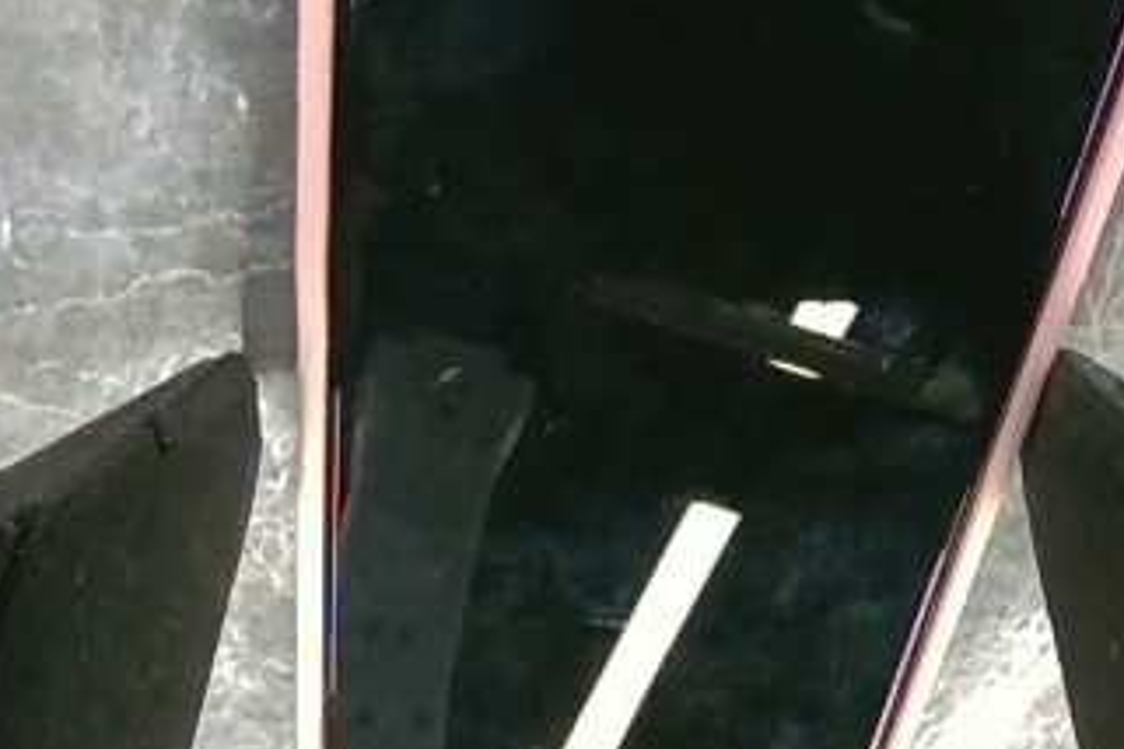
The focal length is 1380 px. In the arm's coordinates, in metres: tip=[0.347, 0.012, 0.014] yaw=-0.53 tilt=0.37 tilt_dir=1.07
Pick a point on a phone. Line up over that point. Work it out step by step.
Phone: at (719, 285)
Going straight down, the gripper lands at: (634, 389)
Offset right in the image: about 0.009 m
Offset up in the image: about 0.018 m
Image right, in the arm's axes = (cos(yaw), sin(yaw)) = (cos(-0.53), sin(-0.53)) = (0.863, -0.506)
Image up, in the arm's axes = (-sin(yaw), cos(yaw)) = (0.506, 0.863)
Move = offset right * image right + offset up * image up = 0.009 * (0.863, -0.506) + 0.018 * (0.506, 0.863) = (0.017, 0.011) m
New position = tip + move = (0.347, 0.012) + (0.017, 0.011) = (0.364, 0.023) m
Length of the move = sqrt(0.017^2 + 0.011^2) = 0.02025 m
Lined up to begin with (within 0.02 m)? 0.02025 >= 0.02, so no
